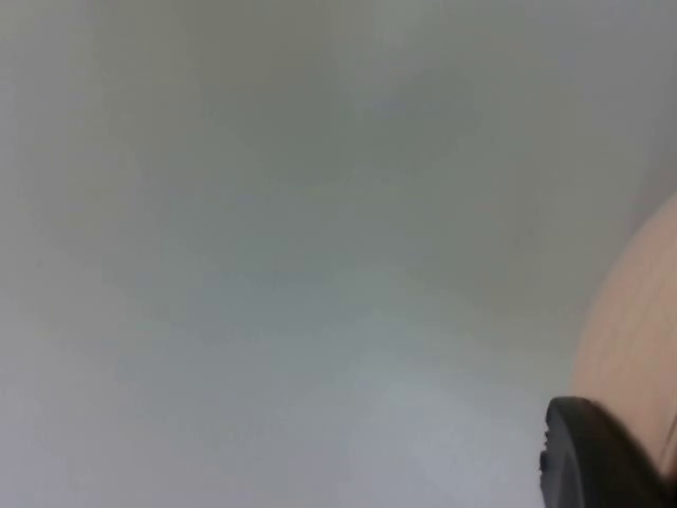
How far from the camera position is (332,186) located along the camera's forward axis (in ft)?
0.752

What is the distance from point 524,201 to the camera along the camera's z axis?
23.1 cm

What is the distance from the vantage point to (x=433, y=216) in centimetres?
23.0

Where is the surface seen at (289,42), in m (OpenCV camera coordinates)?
(-0.018, -0.076, 0.224)

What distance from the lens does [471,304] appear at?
0.774 ft

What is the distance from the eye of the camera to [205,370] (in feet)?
0.769

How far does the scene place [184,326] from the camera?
232 mm

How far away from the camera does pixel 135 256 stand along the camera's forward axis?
0.752 feet

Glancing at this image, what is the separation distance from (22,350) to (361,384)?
12.0cm

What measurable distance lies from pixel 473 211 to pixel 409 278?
33 millimetres

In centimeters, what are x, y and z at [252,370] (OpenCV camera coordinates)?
(-3.3, 3.8, 23.5)

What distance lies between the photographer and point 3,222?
0.226 meters

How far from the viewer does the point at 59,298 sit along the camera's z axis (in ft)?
0.753

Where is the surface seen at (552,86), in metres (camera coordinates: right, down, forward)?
(0.074, -0.063, 0.229)

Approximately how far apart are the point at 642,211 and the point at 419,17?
105mm

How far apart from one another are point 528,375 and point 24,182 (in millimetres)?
191

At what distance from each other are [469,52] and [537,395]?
126 mm
